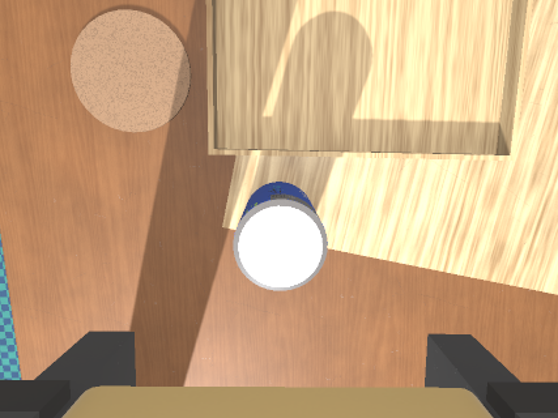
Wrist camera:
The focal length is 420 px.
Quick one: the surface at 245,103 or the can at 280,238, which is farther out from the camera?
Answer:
The surface at 245,103.
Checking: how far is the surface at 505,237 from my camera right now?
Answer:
41.6 centimeters.
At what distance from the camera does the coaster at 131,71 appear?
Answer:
38.4 centimeters.
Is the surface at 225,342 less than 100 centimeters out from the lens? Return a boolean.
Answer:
True
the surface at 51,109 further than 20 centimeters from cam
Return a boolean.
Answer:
True
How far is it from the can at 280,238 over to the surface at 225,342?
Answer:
19.4 centimeters.
